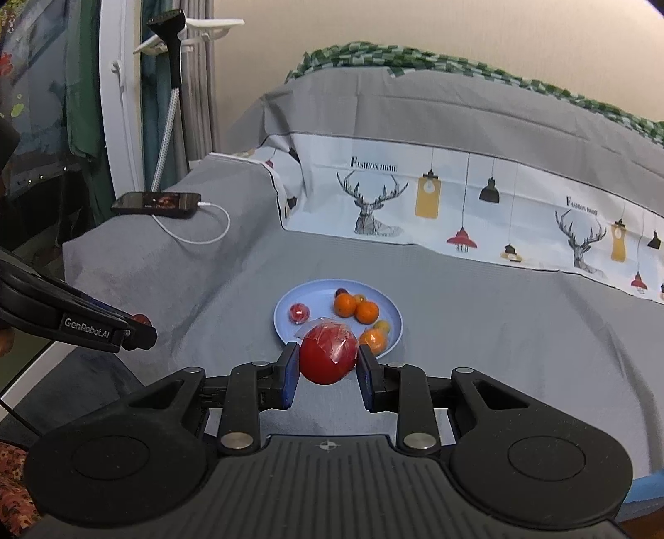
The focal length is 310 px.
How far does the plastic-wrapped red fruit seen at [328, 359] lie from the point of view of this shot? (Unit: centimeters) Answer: 13 centimeters
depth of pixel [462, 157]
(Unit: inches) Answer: 28 inches
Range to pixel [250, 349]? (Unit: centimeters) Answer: 44 centimeters
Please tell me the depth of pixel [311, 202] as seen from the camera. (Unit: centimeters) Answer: 82 centimeters
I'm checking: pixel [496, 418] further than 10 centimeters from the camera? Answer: no
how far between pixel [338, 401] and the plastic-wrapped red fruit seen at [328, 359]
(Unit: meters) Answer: 0.28 meters
